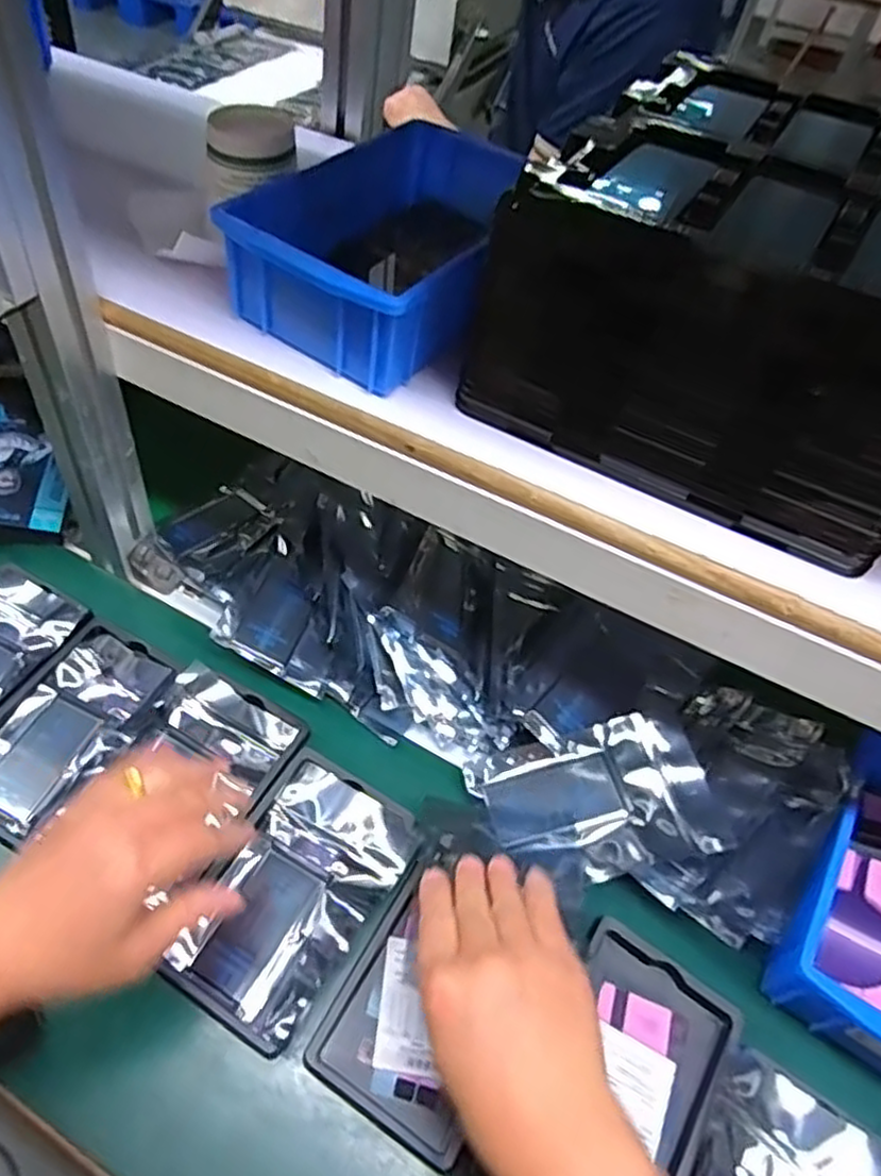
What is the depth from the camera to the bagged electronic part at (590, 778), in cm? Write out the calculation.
Opposite edges: (486, 812), (707, 779)
Actual size across the view: about 14.5 cm
Apparent size = sqrt((707 - 486)^2 + (812 - 779)^2) = 223 px
Focal length: about 750 px
Depth = focal length * actual size / apparent size = 750 * 14.5 / 223 = 48.8 cm
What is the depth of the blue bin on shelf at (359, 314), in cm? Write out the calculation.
Opposite edges: (211, 209), (470, 304)
Actual size across the view: about 16.6 cm
Apparent size = sqrt((470 - 211)^2 + (304 - 209)^2) = 276 px
Depth = focal length * actual size / apparent size = 750 * 16.6 / 276 = 45.1 cm
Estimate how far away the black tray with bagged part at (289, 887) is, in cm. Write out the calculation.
Opposite edges: (371, 789), (213, 1018)
Actual size across the view: about 17.2 cm
Apparent size = sqrt((371 - 213)^2 + (1018 - 789)^2) = 278 px
Depth = focal length * actual size / apparent size = 750 * 17.2 / 278 = 46.4 cm
